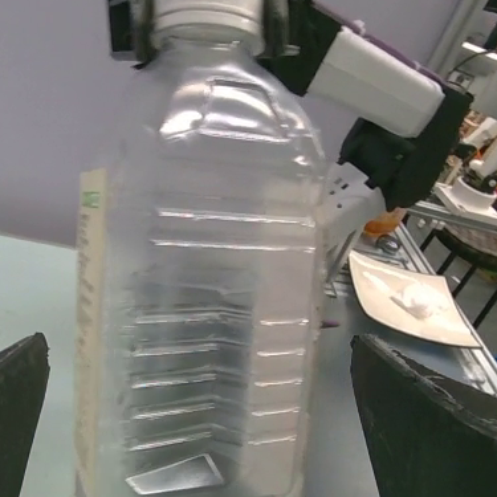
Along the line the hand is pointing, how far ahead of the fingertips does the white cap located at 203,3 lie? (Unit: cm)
9.8 centimetres

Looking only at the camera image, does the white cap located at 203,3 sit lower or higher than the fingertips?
higher

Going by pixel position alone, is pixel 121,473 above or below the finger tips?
below

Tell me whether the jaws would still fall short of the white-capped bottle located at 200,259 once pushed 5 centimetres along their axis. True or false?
false

